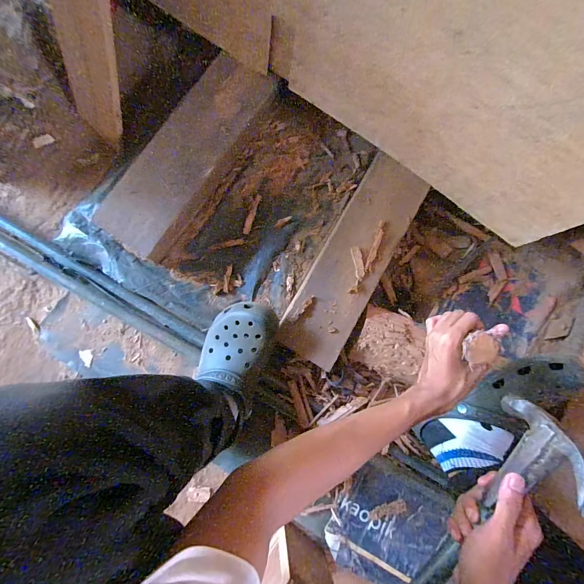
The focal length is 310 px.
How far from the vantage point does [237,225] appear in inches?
23.87

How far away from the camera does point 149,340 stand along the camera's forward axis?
0.593 m

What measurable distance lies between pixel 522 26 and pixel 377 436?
46.2cm

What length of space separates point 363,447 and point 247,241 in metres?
0.416

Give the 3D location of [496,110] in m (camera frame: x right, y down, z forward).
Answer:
(0.265, -0.235, 0.402)

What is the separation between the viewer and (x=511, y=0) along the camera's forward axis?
0.313 m

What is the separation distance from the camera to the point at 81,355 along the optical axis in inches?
23.06

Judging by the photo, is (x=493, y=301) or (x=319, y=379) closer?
(x=319, y=379)

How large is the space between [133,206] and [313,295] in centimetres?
33.2

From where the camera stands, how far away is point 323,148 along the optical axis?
63.4 centimetres

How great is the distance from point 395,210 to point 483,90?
0.697ft

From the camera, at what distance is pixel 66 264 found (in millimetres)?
558

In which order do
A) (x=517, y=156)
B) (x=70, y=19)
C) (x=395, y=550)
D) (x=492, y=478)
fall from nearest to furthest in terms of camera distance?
(x=492, y=478)
(x=517, y=156)
(x=70, y=19)
(x=395, y=550)

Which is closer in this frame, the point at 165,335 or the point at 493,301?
the point at 165,335

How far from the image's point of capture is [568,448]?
293mm

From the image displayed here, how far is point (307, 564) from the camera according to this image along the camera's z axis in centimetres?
49.0

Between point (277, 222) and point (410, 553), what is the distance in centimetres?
67.7

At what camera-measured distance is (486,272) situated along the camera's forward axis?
655 millimetres

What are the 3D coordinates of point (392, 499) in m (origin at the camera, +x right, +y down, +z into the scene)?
(0.190, 0.392, 0.587)

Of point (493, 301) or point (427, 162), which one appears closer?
point (427, 162)

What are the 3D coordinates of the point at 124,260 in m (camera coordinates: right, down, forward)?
(-0.306, -0.058, 0.567)

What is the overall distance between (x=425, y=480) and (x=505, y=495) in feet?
1.054

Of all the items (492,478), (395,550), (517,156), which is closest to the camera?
(492,478)
